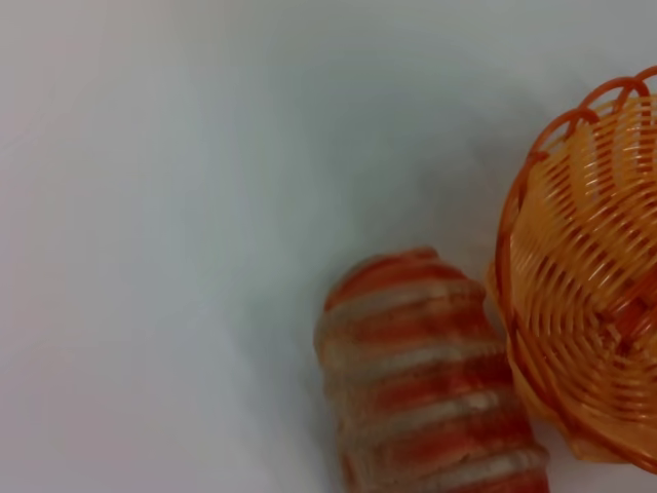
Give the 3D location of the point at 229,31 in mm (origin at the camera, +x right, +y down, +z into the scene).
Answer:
(-38, -90, 258)

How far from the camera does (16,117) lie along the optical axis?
22.5cm

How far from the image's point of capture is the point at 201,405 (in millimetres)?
202

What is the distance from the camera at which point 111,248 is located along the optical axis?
0.21 metres

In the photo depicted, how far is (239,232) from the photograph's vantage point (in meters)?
0.23

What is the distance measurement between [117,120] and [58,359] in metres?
0.09

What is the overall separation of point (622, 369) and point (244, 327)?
0.13 metres

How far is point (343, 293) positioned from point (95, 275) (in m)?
0.08

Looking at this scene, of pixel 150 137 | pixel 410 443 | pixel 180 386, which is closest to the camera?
pixel 410 443

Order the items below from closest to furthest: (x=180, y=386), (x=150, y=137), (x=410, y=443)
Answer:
(x=410, y=443)
(x=180, y=386)
(x=150, y=137)

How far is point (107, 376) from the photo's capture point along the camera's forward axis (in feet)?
0.65

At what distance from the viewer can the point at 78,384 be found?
0.20 m

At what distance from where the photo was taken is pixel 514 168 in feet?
0.86

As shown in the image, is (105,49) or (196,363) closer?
(196,363)

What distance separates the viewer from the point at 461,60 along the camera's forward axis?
10.92 inches

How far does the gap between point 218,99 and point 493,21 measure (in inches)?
5.32

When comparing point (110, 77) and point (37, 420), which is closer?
point (37, 420)

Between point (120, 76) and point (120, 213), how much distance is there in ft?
0.19

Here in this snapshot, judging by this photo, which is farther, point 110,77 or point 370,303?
point 110,77

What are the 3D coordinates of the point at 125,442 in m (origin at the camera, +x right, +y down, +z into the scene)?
(-0.060, 0.059, 0.193)

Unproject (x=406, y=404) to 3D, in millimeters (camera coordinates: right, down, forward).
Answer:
(24, 45, 181)

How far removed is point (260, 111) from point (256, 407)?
114 mm

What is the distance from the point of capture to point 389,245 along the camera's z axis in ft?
0.78
